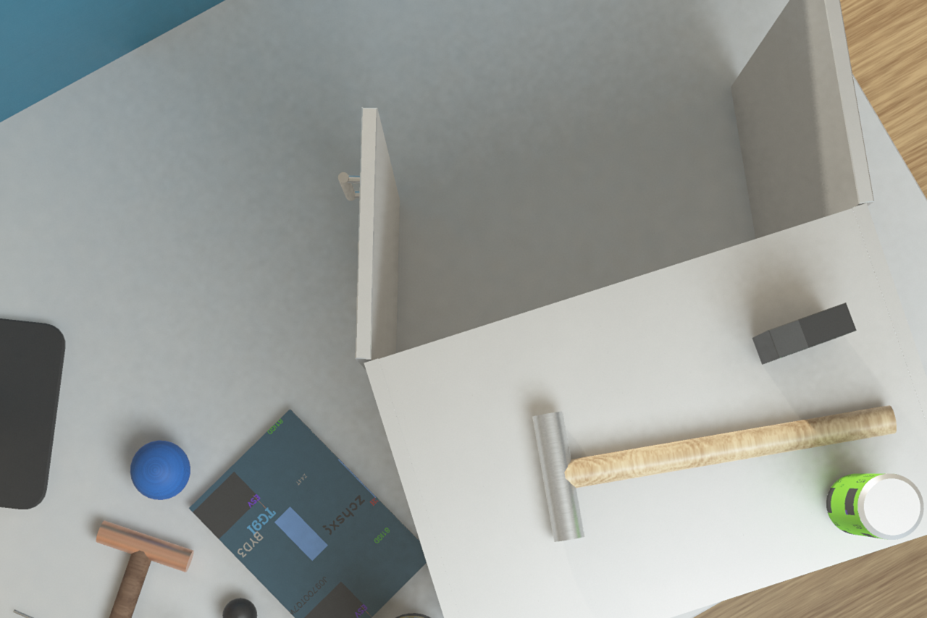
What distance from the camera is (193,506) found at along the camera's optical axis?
81.09 inches

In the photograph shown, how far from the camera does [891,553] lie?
118.15 inches

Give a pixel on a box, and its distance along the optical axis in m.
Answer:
(804,333), 1.475 m

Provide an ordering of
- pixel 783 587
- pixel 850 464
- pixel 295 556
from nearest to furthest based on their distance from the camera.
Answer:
pixel 850 464 < pixel 295 556 < pixel 783 587

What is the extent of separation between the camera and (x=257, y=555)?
6.740 ft

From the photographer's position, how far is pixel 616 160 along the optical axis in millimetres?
2111

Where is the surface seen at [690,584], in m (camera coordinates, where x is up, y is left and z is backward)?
(-0.240, -0.198, -1.540)

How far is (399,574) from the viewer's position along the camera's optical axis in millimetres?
2052

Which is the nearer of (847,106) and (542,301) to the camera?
(847,106)

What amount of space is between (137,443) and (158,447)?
0.222ft

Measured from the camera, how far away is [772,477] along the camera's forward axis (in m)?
1.549

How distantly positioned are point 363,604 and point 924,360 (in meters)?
0.719

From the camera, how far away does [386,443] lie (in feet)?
6.824

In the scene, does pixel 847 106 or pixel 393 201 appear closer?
pixel 847 106

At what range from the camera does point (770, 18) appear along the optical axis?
2.127 meters

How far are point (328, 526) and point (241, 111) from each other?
0.506 meters

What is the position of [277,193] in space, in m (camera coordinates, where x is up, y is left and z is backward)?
(0.138, 0.222, -2.108)

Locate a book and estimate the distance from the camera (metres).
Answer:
[309, 527], 2.057 metres

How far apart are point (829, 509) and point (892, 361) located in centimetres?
14.4
